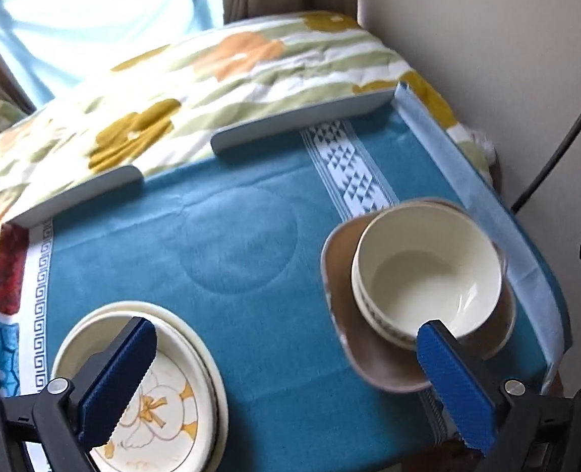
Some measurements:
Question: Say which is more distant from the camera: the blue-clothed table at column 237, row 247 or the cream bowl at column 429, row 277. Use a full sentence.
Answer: Comparing the blue-clothed table at column 237, row 247 with the cream bowl at column 429, row 277, the object at greater depth is the blue-clothed table.

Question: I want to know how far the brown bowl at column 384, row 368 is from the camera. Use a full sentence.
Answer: The brown bowl at column 384, row 368 is at a depth of 18.9 centimeters.

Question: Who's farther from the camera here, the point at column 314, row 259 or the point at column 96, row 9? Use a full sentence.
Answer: Depth comparison of the point at column 314, row 259 and the point at column 96, row 9: the farther is the point at column 96, row 9.

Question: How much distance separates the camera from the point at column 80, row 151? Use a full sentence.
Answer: The point at column 80, row 151 sits 69.2 centimeters from the camera.

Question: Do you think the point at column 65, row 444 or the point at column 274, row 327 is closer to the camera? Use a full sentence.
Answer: Comparing how far the point at column 65, row 444 and the point at column 274, row 327 are from the camera, the nearer is the point at column 65, row 444.

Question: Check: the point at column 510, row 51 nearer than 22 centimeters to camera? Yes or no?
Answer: no

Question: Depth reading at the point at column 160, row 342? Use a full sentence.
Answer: The camera depth at the point at column 160, row 342 is 23.5 centimeters.

